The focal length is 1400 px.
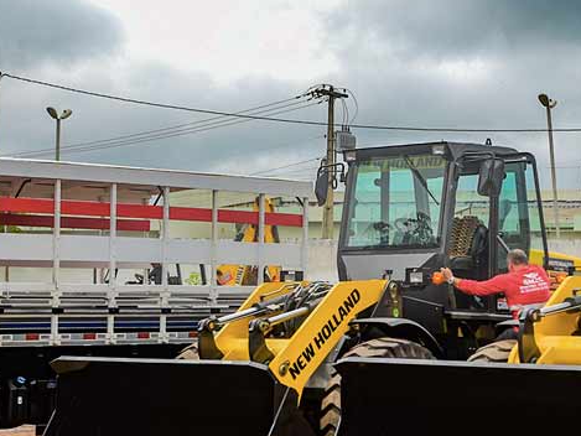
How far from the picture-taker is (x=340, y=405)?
10.2 metres

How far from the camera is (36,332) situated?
13.0m

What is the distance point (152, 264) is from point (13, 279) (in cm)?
152

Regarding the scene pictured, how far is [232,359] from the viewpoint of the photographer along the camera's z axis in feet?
37.7

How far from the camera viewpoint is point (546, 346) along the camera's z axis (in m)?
9.68

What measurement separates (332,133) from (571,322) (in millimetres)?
31096

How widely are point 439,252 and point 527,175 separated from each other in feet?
4.44

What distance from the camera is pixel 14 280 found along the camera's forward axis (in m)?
13.1

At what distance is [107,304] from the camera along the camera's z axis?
1355cm

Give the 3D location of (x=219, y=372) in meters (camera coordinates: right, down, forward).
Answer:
(-0.52, 1.14, 10.40)

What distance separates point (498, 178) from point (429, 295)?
1266 millimetres

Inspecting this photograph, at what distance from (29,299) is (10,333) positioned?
0.37 meters

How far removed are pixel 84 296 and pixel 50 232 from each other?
711 mm

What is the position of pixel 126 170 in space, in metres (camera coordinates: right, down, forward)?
(-1.59, -0.46, 13.65)

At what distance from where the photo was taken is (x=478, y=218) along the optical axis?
12.8 metres

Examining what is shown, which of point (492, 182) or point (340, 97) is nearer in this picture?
point (492, 182)

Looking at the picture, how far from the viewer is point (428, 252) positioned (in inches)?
496

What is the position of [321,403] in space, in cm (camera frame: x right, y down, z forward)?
(25, 148, 1118)

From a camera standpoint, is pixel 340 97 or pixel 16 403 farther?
pixel 340 97

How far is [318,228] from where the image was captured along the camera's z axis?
5135cm

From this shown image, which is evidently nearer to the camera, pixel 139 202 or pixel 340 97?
pixel 139 202
